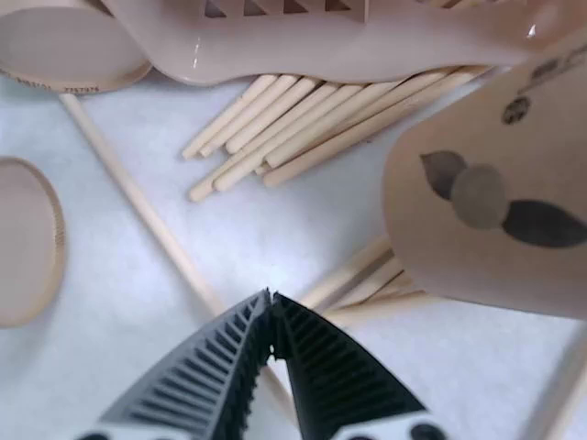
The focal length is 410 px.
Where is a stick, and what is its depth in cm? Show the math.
Position in the image: (263, 82)
Endpoints: (183, 155), (271, 74)
Size in pixels = sqrt((271 - 183)**2 + (155 - 74)**2) = 120 px
Physical size ~ 4.5 cm
Distance = focal length * physical size / size in pixels = 410 * 4.5 / 120 = 15.4 cm
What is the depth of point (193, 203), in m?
0.155
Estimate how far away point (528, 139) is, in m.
0.072
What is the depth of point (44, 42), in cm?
14.1
